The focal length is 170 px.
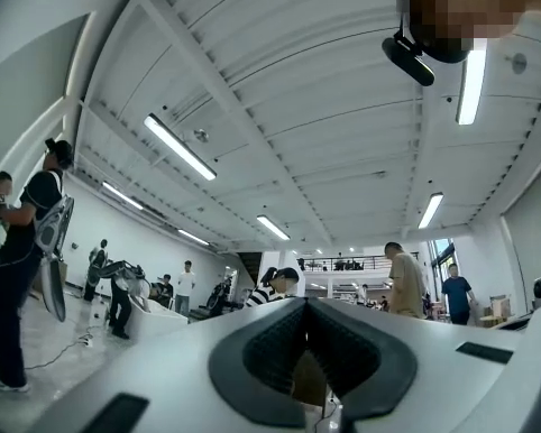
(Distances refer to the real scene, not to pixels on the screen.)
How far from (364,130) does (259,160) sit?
1490 millimetres

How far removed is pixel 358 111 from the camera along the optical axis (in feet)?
4.77

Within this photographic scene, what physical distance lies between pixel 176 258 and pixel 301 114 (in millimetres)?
5514

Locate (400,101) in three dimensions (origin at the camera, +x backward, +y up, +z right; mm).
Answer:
(-1188, 1196, 1255)

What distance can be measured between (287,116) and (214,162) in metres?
1.43

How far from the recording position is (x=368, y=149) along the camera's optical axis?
6.022ft

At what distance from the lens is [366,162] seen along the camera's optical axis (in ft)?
6.60

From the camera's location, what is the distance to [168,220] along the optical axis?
4.82m

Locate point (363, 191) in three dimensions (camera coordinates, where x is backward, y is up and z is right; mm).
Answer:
(-2562, 437, 1556)

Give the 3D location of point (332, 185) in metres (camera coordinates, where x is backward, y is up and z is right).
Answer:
(-2.618, 0.515, 1.013)

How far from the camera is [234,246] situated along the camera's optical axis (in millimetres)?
5284

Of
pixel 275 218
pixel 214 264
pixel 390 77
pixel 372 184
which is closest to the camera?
pixel 390 77

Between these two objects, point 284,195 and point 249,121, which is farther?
point 284,195

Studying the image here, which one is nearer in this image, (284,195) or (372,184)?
(372,184)

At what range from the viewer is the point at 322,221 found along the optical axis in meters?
3.81

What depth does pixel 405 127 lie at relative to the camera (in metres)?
1.40

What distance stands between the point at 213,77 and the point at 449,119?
2568 mm

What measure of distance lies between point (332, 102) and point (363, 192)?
168.1 centimetres

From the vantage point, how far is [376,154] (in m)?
1.85

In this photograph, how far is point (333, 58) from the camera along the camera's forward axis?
1.08 meters

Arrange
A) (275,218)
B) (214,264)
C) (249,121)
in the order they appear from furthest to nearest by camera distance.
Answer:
(214,264) → (275,218) → (249,121)

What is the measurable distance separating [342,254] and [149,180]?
17.708 feet

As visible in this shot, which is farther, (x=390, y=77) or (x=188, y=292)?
(x=188, y=292)
